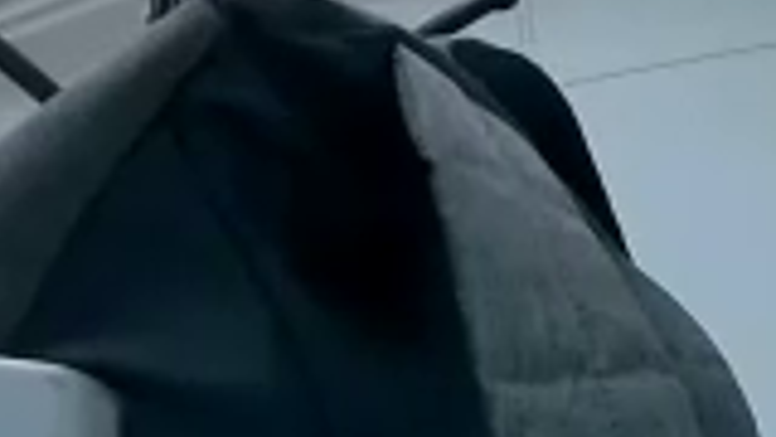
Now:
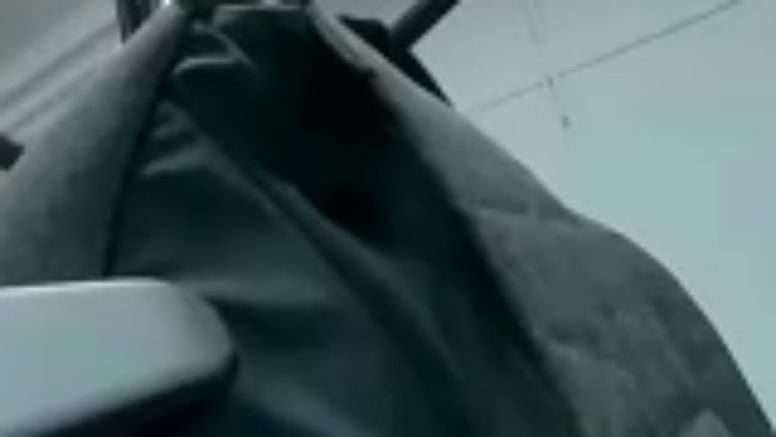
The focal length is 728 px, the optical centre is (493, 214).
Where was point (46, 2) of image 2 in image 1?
out of view
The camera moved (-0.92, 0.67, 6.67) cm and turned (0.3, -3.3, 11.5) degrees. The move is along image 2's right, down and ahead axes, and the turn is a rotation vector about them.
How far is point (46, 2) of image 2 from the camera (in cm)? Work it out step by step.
In image 1: out of view, so can't triangulate
Estimated depth ~ 261.9 cm
